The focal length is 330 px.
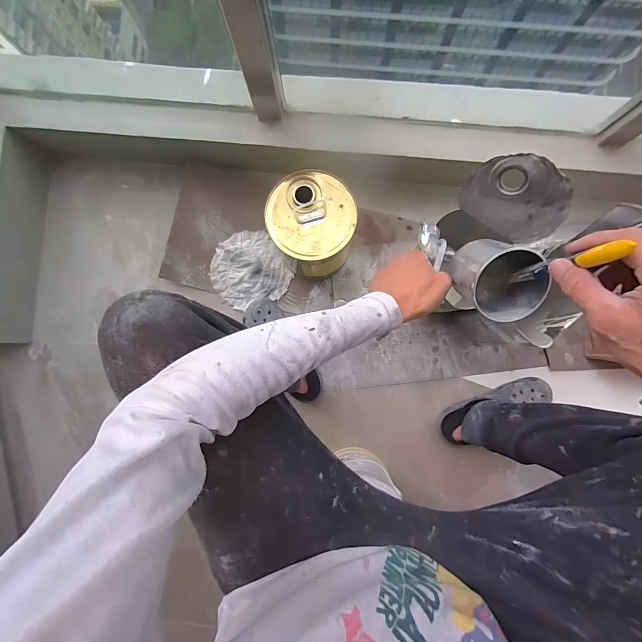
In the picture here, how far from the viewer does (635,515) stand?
0.347 metres

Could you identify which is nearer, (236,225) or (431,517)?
(431,517)

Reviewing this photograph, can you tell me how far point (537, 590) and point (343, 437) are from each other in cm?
45.4

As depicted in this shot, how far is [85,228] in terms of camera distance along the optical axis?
0.808m

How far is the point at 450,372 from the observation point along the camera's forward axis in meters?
0.764

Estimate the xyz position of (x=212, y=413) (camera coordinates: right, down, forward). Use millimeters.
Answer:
(-88, 76, 271)

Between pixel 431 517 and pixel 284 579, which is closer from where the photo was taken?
pixel 284 579

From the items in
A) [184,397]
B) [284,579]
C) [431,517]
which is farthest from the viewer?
[431,517]

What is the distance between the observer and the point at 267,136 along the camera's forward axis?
0.708m

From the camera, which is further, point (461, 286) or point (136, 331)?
point (461, 286)

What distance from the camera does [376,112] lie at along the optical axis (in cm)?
66.3

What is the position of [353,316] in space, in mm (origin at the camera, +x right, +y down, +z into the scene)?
(33, -5, 338)

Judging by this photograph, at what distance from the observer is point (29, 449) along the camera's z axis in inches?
30.63

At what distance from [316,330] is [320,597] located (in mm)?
216

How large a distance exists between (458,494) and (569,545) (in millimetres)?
412

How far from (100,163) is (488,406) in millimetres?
1008

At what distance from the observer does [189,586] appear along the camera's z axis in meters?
0.649

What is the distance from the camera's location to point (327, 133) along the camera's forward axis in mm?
700

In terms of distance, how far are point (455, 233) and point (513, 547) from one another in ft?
1.929

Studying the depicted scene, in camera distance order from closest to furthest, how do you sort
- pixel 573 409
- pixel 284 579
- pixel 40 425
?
pixel 284 579
pixel 573 409
pixel 40 425

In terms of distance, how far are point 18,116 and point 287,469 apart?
3.059 ft

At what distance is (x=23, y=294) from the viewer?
29.91 inches

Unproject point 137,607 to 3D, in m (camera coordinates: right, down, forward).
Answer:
(-0.091, 0.142, 0.165)
